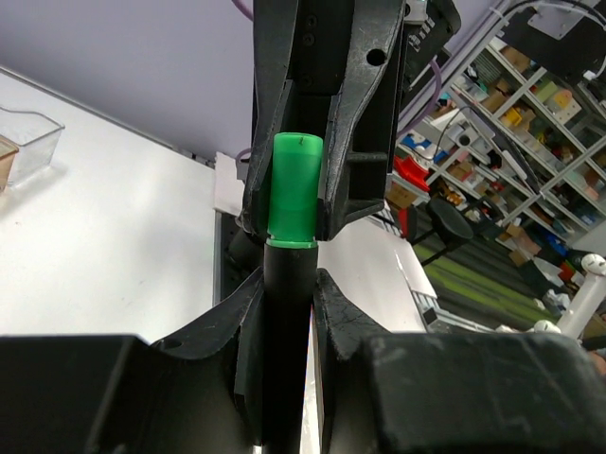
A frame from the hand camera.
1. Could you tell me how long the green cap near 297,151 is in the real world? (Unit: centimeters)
3.3 cm.
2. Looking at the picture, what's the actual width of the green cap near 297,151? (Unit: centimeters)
1.3 cm.
